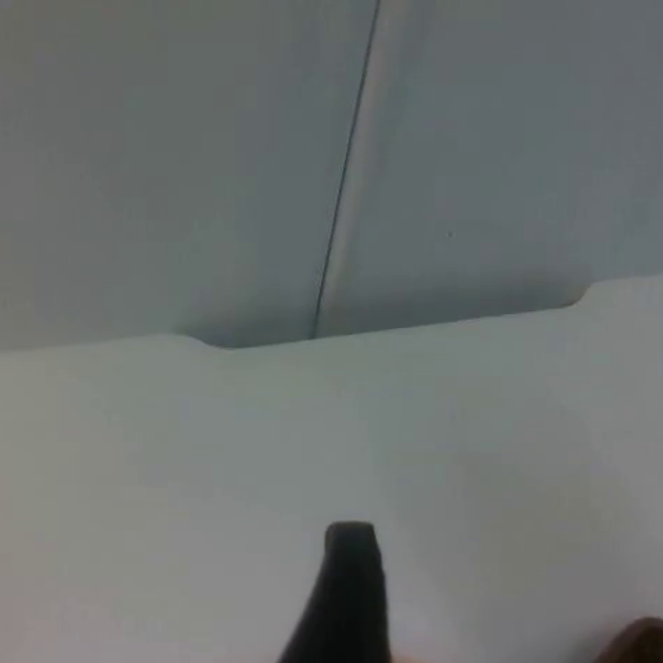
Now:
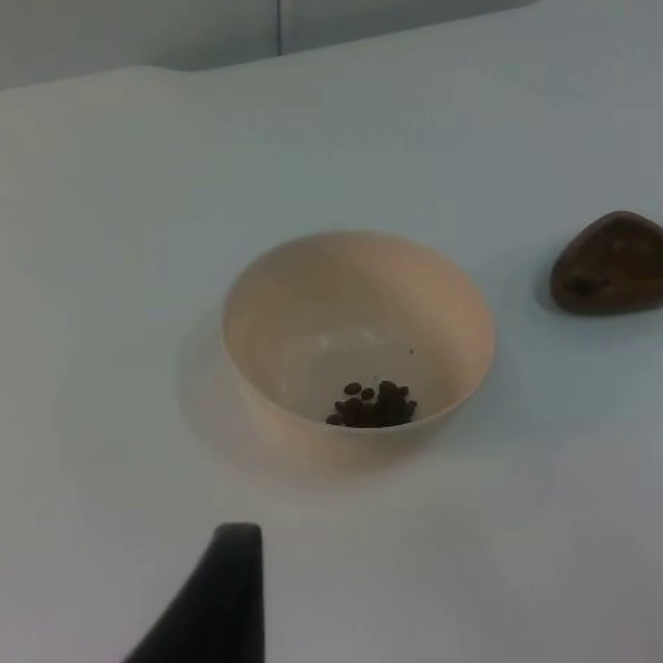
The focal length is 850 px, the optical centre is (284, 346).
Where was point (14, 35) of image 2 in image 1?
[52, 313]
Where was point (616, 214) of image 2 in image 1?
[649, 627]
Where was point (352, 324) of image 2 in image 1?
out of view
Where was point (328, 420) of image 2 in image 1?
out of view
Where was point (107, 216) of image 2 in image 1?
[121, 541]
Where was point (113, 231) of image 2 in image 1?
[125, 564]
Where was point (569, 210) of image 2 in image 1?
[598, 593]
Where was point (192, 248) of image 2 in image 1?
[206, 597]
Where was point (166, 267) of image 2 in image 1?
[176, 622]
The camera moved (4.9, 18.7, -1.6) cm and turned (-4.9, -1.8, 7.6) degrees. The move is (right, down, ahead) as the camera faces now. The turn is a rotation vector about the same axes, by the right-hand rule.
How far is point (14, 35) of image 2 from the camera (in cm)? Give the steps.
Match in image 1: (52, 313)
Lens distortion: small
Without the rotation = (52, 313) rotated by (4.9, 1.8, -7.6) degrees = (72, 270)
Disparity in y = 270 − 35 = 235 px
Pixels from centre = 270 − 346 = -76 px
Depth = (focal length × move down − pixels from centre × move ahead) / disparity = (850 × 18.7 − (-76) × (-1.6)) / 235 = (15895 − 121.6) / 235 = 15773.4 / 235 = 67.1 cm
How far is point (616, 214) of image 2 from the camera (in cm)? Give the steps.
Match in image 1: (649, 627)
Lens distortion: small
Without the rotation = (649, 627) rotated by (4.9, 1.8, -7.6) degrees = (702, 500)
Disparity in y = 500 − 214 = 286 px
Pixels from centre = 500 − 346 = 154 px
Depth = (focal length × move down − pixels from centre × move ahead) / disparity = (850 × 18.7 − 154 × (-1.6)) / 286 = (15895 − (-246.4)) / 286 = 16141.4 / 286 = 56.4 cm
